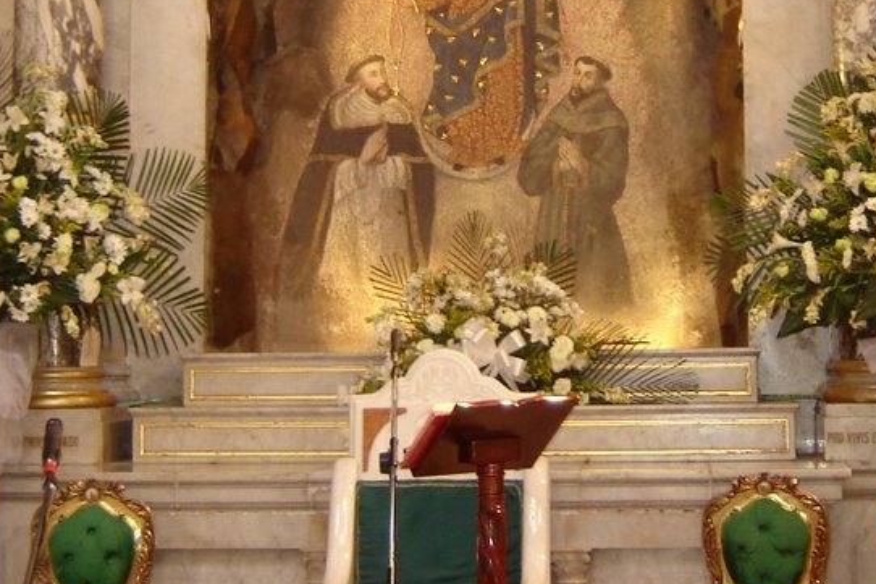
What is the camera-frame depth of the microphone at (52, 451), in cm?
620.3
